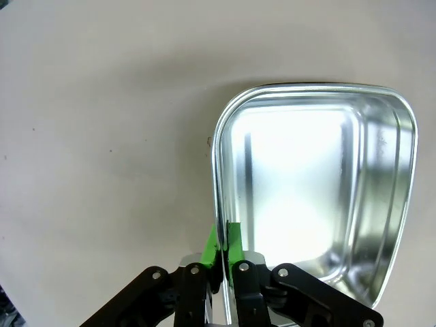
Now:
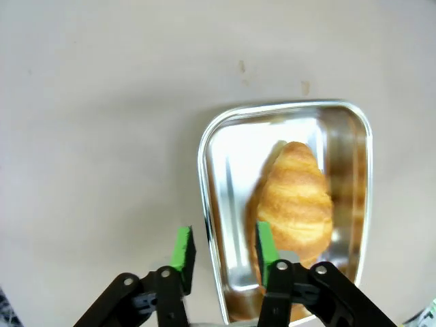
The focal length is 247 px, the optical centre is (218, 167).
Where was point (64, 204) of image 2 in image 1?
[62, 272]
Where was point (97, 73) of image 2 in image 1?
[61, 162]
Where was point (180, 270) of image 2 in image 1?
on the gripper
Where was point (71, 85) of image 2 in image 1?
[40, 173]
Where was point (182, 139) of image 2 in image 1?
[156, 225]
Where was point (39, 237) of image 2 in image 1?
[49, 293]
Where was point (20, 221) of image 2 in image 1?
[30, 280]
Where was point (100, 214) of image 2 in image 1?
[94, 282]
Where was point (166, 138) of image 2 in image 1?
[139, 224]
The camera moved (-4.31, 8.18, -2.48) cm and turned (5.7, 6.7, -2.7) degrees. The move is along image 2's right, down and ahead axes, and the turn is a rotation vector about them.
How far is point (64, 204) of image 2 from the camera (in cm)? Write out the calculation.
Match in image 1: (62, 272)
Lens distortion: too large to triangulate
Depth by eye ~ 19.1 cm
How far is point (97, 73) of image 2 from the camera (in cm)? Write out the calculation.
Match in image 1: (61, 162)
Lens distortion: too large to triangulate
Depth by eye ~ 17.6 cm
